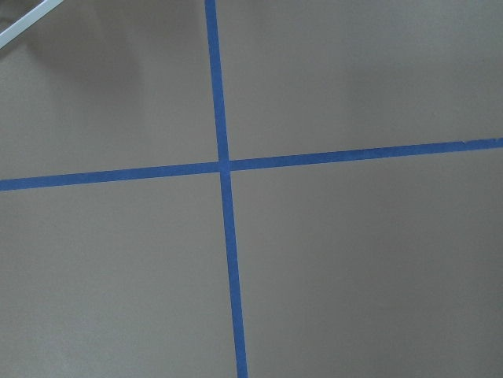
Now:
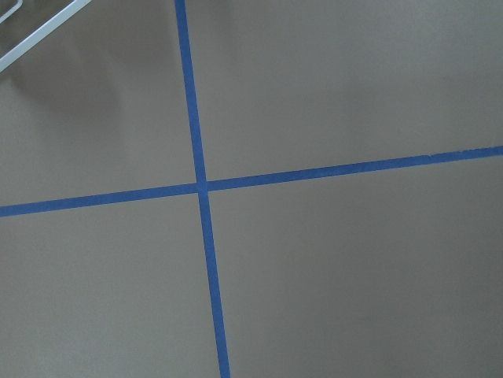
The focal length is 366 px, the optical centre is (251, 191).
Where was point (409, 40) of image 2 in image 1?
[449, 18]
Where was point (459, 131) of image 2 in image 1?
[496, 117]
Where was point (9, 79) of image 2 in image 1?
[24, 45]
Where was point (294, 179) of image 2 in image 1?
[321, 161]
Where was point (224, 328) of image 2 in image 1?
[242, 314]
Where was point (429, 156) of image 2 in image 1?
[463, 142]
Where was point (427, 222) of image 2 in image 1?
[458, 212]
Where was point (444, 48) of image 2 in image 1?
[485, 28]
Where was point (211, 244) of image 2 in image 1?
[232, 226]
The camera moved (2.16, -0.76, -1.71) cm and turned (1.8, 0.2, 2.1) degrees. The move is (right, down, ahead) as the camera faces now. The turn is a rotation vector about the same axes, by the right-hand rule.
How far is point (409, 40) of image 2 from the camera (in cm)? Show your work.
Same point in image 1: (449, 18)
Lens distortion: small
Without the rotation = (449, 18) rotated by (-1.8, -0.2, -2.1) degrees = (438, 25)
Parallax in x = 438 - 409 = 29 px
Pixels from centre = 438 - 251 = 187 px
Depth = (focal length × move right - pixels from centre × move ahead) / parallax = (366 × 2.16 - 187 × (-1.71)) / 29 = (790.56 - (-319.77)) / 29 = 1110.33 / 29 = 38.3 cm
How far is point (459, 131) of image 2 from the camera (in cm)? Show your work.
Same point in image 1: (496, 117)
Lens distortion: small
Without the rotation = (496, 117) rotated by (-1.8, -0.2, -2.1) degrees = (490, 120)
Parallax in x = 490 - 459 = 31 px
Pixels from centre = 490 - 251 = 239 px
Depth = (focal length × move right - pixels from centre × move ahead) / parallax = (366 × 2.16 - 239 × (-1.71)) / 31 = (790.56 - (-408.69)) / 31 = 1199.25 / 31 = 38.7 cm
